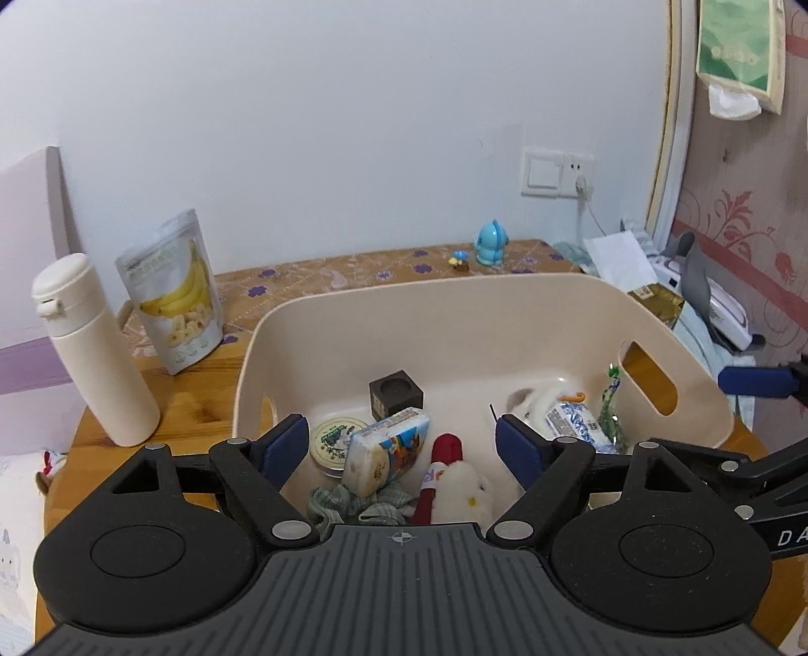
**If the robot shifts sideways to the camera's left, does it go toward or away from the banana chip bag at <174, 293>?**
toward

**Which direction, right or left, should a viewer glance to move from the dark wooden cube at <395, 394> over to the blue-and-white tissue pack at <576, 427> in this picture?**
right

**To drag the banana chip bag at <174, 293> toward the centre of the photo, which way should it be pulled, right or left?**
right

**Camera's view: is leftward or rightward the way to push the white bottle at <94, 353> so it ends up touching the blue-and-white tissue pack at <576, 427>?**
rightward

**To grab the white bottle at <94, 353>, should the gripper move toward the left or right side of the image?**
left

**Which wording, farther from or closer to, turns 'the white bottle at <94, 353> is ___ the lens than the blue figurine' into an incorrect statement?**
farther from

